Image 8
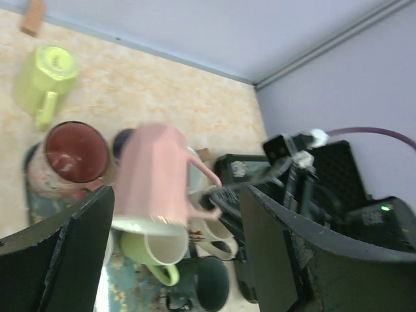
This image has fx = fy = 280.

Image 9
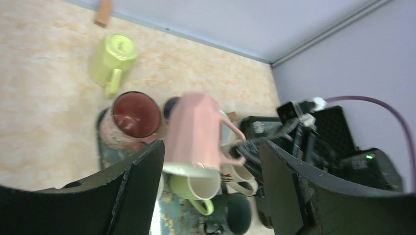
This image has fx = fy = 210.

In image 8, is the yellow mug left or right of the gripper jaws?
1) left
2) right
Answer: 1) left
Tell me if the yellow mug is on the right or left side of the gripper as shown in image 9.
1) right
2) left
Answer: 2) left
